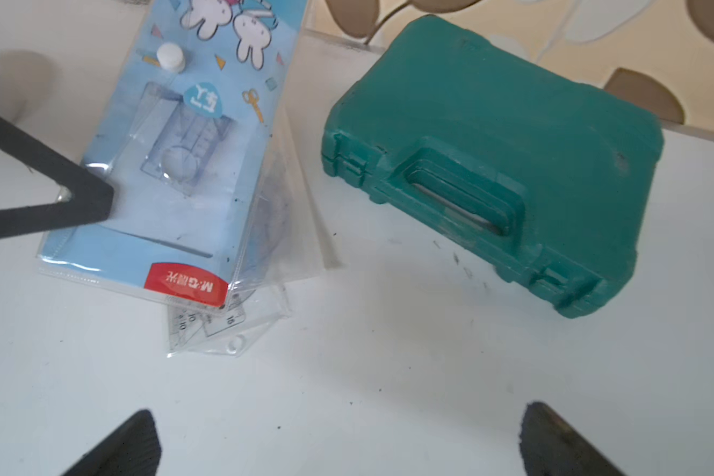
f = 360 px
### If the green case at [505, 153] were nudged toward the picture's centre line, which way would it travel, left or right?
left

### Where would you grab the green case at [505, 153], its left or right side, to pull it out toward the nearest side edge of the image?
right

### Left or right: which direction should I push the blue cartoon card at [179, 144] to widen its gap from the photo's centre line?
left

